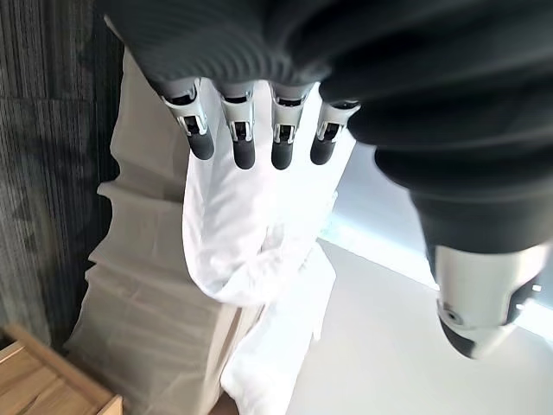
Prompt: How far off is point x=417, y=125 from whoever took this picture?
Response: 65 millimeters

Prompt: what's the gap in depth from point x=110, y=105 to point x=503, y=376
Response: 555 millimeters

Prompt: How far away does point x=244, y=243 sit from the point where this was shot?
Response: 516 millimeters

